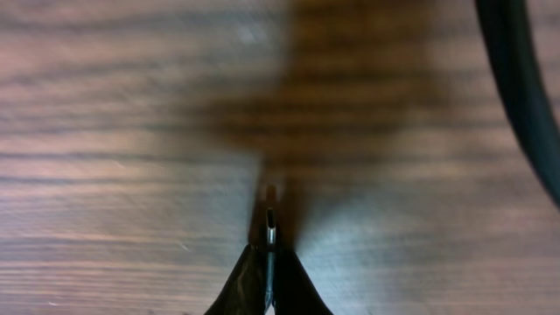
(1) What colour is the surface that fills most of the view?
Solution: The surface is brown.
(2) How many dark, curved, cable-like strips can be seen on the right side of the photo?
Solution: Just one
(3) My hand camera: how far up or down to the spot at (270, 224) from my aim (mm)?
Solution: up 14
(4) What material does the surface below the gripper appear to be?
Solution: Wood with visible grain
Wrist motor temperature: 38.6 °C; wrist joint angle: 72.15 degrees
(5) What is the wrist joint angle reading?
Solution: The wrist joint angle reads 72.15 degrees.
